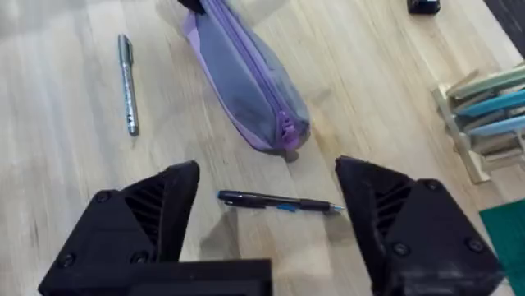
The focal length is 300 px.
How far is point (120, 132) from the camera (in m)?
0.37
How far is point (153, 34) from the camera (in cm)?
41.1
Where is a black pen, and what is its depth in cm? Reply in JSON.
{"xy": [235, 198], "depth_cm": 34.1}
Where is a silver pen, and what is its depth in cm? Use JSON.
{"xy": [125, 44], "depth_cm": 39.6}
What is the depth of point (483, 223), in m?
0.34
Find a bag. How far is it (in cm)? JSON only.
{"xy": [263, 104], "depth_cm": 29.1}
